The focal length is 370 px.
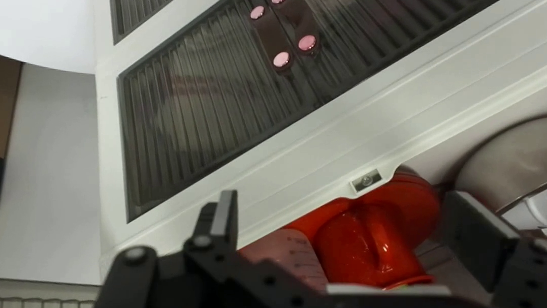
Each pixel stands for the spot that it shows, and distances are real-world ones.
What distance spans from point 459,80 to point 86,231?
0.960 m

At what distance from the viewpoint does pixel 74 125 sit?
3.927 ft

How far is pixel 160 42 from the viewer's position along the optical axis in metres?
0.455

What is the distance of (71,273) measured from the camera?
0.906 m

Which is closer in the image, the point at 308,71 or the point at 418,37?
the point at 418,37

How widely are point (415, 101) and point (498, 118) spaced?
13.4 cm

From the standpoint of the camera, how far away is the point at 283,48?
1.127 ft

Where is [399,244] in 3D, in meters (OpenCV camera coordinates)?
(0.112, 0.080, 0.331)

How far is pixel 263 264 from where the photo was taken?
98mm

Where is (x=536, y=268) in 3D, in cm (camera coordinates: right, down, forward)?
(7.0, 3.0, 9.9)

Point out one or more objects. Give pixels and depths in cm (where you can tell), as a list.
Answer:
- clear measuring container (293, 255)
- open top cabinet (298, 179): 26.7 cm
- red cup (358, 249): 33.3 cm
- metal bowl (516, 159): 31.3 cm
- red round dish (412, 204): 34.6 cm

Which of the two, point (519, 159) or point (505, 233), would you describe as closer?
point (505, 233)

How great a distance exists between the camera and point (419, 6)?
29.4cm

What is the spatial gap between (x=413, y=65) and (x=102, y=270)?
11.80 inches

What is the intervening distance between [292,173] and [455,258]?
302 millimetres

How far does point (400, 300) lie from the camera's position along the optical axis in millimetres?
94

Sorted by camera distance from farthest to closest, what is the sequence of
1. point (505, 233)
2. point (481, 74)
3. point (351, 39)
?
1. point (351, 39)
2. point (481, 74)
3. point (505, 233)

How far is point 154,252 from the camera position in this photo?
0.110 metres
